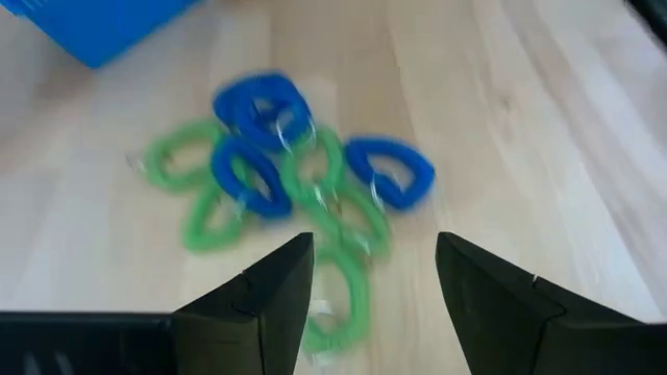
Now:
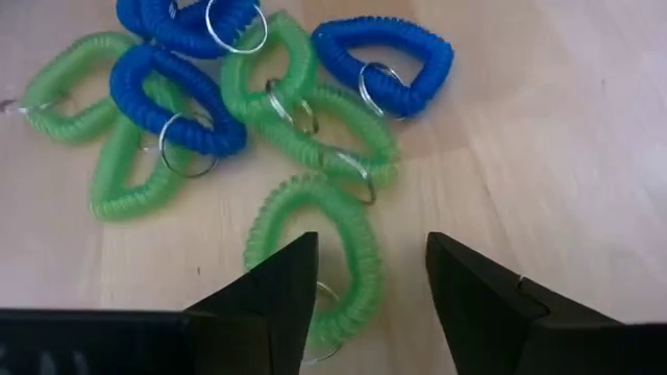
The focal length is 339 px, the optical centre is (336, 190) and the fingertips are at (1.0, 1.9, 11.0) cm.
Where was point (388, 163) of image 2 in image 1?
[384, 241]
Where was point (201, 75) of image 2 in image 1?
[268, 162]
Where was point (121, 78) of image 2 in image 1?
[216, 157]
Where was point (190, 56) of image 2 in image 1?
[262, 148]
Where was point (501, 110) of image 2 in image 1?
[465, 214]
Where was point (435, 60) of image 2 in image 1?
[422, 177]
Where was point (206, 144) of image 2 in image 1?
[266, 210]
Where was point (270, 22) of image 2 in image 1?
[318, 133]
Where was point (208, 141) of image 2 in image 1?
[268, 208]
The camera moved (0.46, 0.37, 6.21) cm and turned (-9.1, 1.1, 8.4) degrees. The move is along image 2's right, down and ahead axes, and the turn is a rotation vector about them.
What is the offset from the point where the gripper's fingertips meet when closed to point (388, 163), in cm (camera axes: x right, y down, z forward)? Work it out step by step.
In image 1: (384, 241)
Lens distortion: small, but the point shifts too little to triangulate reliably
Estimated depth ≈ 11.2 cm
Right of the camera = (x - centre x) * depth / focal length = (388 - 336) * 11.2 / 339 = 1.7 cm
Down from the camera = (y - centre y) * depth / focal length = (163 - 190) * 11.2 / 339 = -0.9 cm
Offset = (right, down, depth) - fingertips = (1.7, -0.9, 11.2) - (1.0, 1.9, 11.0) = (0.7, -2.8, 0.2) cm
Would closing now pinch that exact spot? no
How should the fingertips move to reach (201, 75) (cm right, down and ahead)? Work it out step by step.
In image 1: (268, 162)
Lens distortion: small
Corrected for the turn = (268, 162) rotated by (9.1, -1.1, -8.4) degrees = (252, 118)
Shift in x = 252 - 201 = 51 px
Pixels from centre = 252 - 336 = -84 px
Depth = (focal length * move right - pixels from centre * move ahead) / shift = (339 * 0.46 - (-84) * 6.21) / 51 = (155.94 - (-521.64)) / 51 = 677.58 / 51 = 13.3 cm
Right of the camera = (x - centre x) * depth / focal length = (201 - 336) * 13.3 / 339 = -5.3 cm
Down from the camera = (y - centre y) * depth / focal length = (75 - 190) * 13.3 / 339 = -4.5 cm
Offset = (right, down, depth) - fingertips = (-5.3, -4.5, 13.3) - (1.0, 1.9, 11.0) = (-6.3, -6.4, 2.3) cm
Would closing now pinch that exact spot? no
